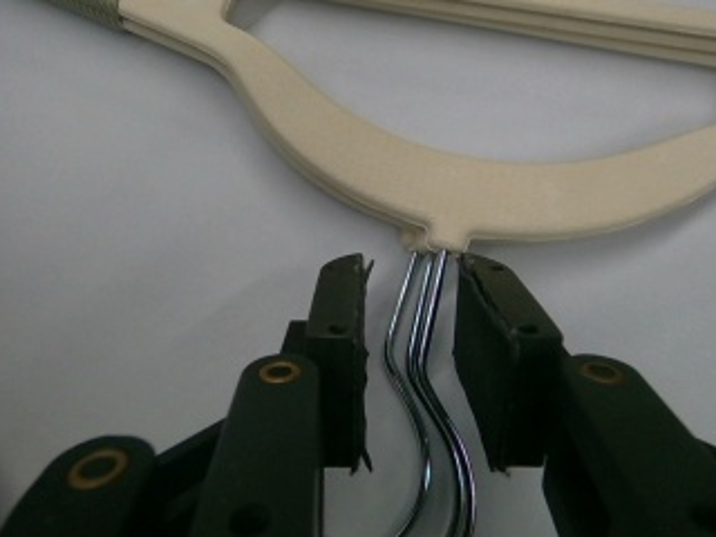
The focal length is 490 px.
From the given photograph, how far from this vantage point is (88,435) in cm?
11.2

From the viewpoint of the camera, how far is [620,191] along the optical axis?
115 mm

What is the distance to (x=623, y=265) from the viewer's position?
11.6 centimetres

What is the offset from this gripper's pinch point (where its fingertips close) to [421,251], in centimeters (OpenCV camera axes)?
(0.4, -1.0, 0.2)

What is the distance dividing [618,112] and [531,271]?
52 millimetres

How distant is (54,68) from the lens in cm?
14.4

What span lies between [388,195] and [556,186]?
0.040 meters

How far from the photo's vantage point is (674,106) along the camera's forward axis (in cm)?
12.8

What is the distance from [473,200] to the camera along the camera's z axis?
116 mm

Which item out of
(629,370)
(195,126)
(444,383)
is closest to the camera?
(629,370)

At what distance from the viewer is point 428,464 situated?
0.105 metres

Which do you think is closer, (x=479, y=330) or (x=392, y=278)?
(x=479, y=330)

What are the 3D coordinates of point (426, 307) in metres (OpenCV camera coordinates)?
(0.015, 0.009, 0.107)

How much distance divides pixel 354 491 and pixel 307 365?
5.2cm

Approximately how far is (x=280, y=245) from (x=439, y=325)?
4.4 centimetres

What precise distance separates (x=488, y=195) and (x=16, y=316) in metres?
0.122

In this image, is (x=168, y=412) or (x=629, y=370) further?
(x=168, y=412)

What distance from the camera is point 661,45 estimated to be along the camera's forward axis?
5.17 inches

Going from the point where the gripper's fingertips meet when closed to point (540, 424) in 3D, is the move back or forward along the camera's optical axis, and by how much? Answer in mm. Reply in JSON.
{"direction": "back", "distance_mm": 42}

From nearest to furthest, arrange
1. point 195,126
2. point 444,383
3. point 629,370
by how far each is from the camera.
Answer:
point 629,370 < point 444,383 < point 195,126

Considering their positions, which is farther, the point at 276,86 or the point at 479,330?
the point at 276,86

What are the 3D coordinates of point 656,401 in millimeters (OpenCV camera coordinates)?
(37, 16, 59)

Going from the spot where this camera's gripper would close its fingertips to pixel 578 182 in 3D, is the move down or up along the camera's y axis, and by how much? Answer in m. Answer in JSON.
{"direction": "up", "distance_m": 0.027}

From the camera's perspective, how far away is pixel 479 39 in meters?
0.138

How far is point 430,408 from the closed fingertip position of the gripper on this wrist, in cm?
2.6

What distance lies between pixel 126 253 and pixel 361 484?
8.2 cm

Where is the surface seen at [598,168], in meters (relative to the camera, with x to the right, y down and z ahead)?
(0.058, -0.024, 0.117)
